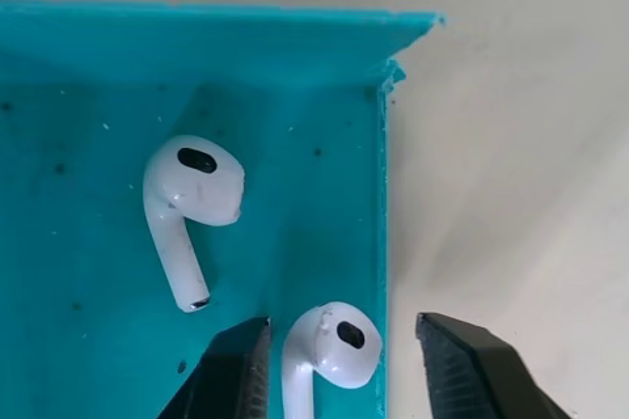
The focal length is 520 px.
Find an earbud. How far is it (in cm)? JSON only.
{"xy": [193, 177], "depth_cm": 9.8}
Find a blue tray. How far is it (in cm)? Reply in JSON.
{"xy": [50, 92], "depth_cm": 10.5}
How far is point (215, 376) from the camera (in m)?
0.073
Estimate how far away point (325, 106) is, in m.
0.113
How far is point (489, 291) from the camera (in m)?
0.128
